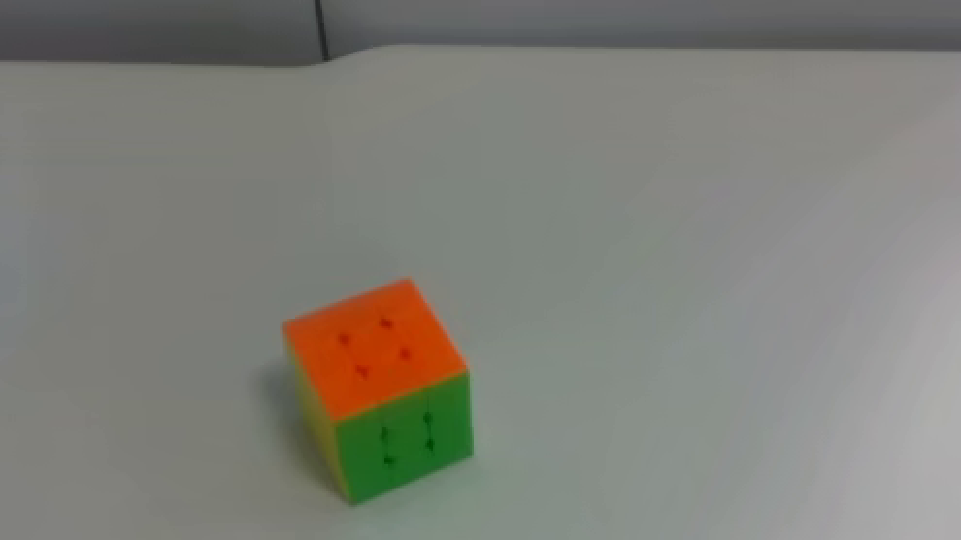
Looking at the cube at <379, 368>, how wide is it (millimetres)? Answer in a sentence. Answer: From the image, the width of the cube at <379, 368> is estimated at 66 millimetres.
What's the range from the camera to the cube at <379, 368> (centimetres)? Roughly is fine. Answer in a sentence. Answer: From the lens, the cube at <379, 368> is about 44 centimetres away.
